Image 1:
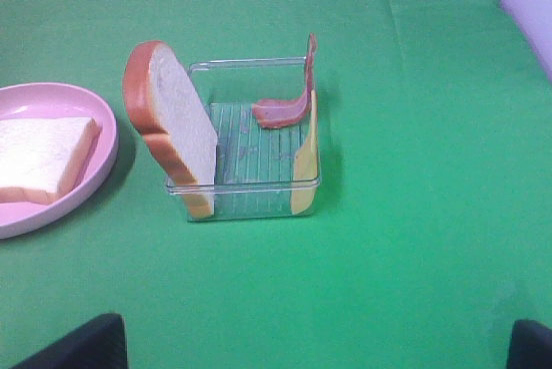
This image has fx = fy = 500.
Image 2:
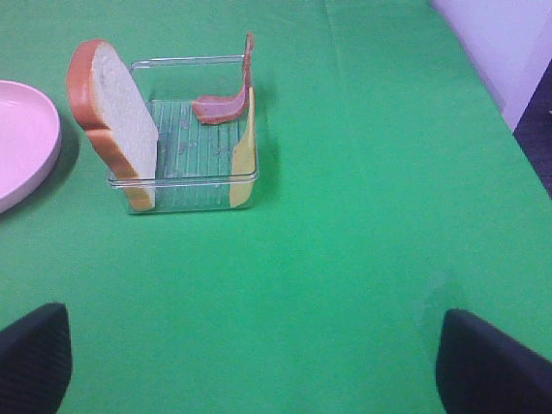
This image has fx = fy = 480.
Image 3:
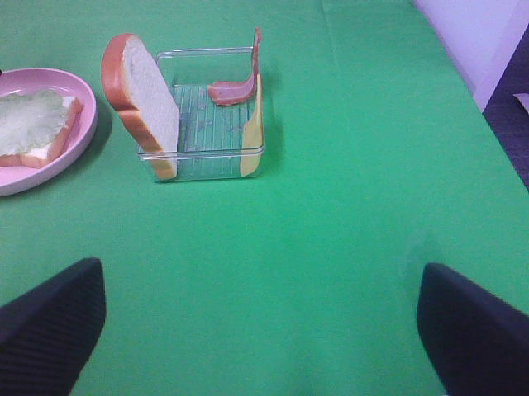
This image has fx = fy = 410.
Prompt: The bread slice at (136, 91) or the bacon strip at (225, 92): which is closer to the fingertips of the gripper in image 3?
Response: the bread slice

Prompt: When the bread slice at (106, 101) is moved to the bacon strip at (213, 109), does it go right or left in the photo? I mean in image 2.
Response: right

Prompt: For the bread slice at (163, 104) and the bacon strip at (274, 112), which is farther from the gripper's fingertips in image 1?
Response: the bacon strip

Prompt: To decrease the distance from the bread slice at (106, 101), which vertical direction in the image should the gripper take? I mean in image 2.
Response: up

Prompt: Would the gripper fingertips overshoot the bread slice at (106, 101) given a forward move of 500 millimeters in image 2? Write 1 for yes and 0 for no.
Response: 1

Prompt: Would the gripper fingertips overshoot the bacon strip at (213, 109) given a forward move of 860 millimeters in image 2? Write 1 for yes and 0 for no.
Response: 1

